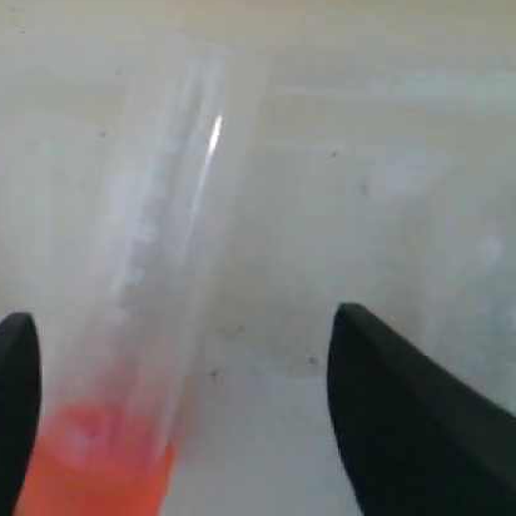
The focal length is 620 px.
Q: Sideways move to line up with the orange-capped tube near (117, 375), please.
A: That's 1.5 centimetres to the left.
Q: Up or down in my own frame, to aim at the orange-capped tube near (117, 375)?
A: Camera frame says down.
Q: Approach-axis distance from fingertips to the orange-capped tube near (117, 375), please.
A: Around 1.9 centimetres forward.
